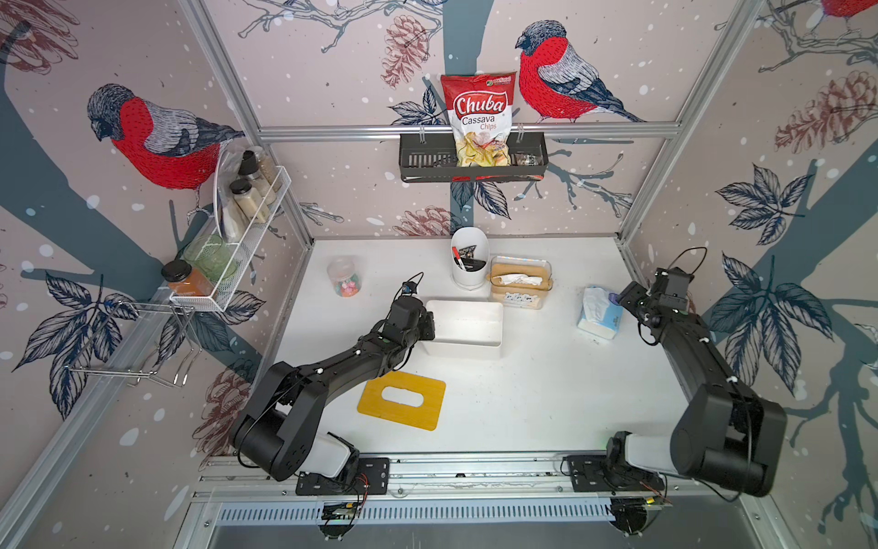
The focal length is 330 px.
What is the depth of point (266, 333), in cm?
102.0
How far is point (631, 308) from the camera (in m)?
0.801
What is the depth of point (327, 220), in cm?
122.2
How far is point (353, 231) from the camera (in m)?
1.250
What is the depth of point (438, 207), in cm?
120.4
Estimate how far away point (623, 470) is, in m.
0.690
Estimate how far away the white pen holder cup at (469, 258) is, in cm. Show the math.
Opposite edges: (469, 226), (469, 290)
Real size ≈ 20.4 cm
Size in pixels = 290 - 226 = 64 px
Depth = focal length * real size / size in pixels = 330 * 20.4 / 64 = 105.2 cm
